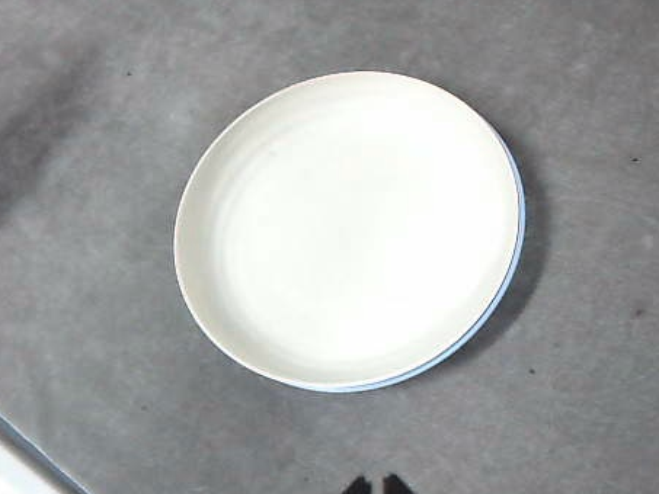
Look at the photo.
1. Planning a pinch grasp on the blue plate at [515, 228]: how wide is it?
0.212 metres
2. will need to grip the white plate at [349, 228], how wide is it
0.212 metres
